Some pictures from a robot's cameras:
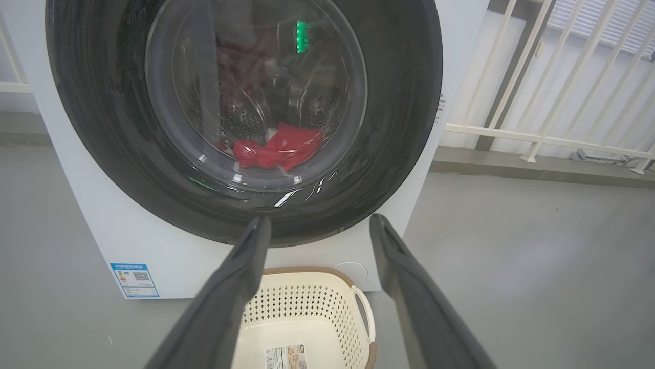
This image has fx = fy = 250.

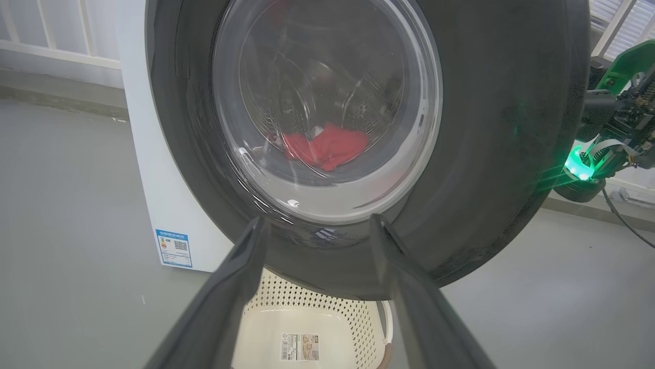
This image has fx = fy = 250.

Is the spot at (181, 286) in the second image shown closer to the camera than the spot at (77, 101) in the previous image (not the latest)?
nope

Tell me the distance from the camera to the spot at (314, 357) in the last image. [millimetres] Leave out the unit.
511

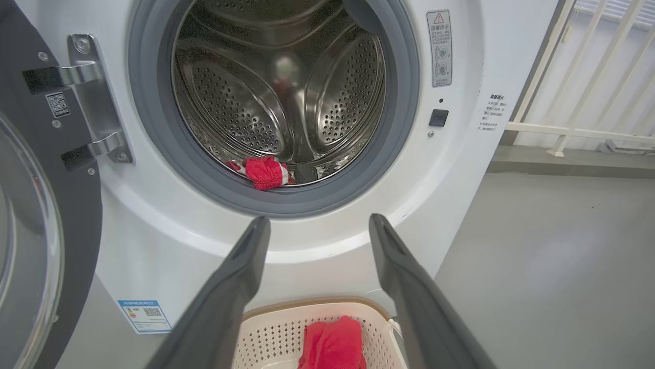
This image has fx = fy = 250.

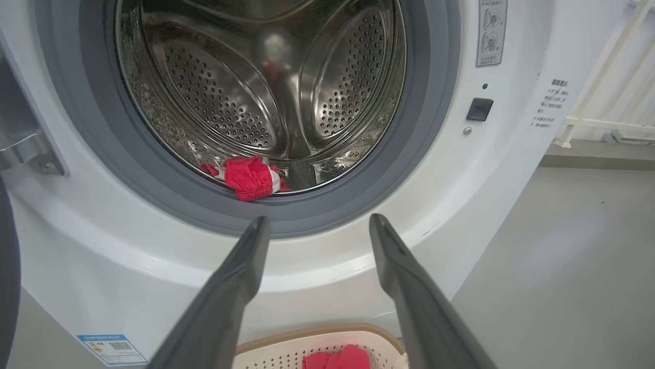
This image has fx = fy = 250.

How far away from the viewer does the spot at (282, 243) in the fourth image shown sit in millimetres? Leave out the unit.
345

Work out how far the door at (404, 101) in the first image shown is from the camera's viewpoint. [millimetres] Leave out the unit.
385

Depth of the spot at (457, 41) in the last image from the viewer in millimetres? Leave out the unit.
217

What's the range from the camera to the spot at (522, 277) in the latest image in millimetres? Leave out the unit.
726

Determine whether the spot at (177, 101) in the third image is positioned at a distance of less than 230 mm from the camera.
nope

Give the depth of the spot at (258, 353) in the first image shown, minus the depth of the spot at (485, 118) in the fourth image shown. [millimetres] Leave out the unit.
236

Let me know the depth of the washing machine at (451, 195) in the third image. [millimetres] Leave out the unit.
394

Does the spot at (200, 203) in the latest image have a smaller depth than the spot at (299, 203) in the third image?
yep

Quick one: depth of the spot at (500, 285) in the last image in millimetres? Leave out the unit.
693

